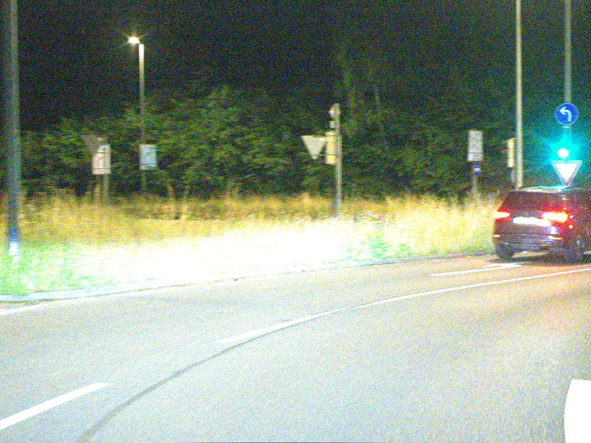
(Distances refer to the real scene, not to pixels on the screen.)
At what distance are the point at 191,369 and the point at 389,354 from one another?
219cm

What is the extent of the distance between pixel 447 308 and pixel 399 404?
23.9 ft

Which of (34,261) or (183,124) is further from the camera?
(183,124)

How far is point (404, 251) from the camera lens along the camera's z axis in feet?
82.7

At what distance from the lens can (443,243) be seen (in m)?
26.6

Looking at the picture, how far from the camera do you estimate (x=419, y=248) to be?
25829 mm

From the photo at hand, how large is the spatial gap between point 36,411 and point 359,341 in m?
4.95

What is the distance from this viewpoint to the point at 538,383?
1052 centimetres

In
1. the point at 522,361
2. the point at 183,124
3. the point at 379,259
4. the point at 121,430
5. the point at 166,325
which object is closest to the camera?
the point at 121,430

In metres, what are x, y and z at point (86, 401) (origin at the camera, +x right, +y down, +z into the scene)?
(-1.49, 1.27, 8.99)

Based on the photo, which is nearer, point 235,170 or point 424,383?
point 424,383

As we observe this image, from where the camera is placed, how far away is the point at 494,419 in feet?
28.8

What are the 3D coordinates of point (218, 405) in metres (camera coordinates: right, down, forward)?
(-0.54, 1.29, 8.94)

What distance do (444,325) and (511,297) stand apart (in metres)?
4.06

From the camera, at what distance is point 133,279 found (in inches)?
692

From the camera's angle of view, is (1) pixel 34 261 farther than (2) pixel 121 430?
Yes

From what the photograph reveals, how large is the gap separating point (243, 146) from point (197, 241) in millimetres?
54323

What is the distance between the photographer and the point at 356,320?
14.9 m

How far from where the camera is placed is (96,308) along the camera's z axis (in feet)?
49.9

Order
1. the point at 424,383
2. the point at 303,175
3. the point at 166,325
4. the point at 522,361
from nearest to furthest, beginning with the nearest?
the point at 424,383 < the point at 522,361 < the point at 166,325 < the point at 303,175

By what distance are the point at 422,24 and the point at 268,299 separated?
2509 inches

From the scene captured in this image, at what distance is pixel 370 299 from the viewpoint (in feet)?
57.4

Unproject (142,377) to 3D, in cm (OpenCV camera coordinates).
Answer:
(-122, 125, 1014)
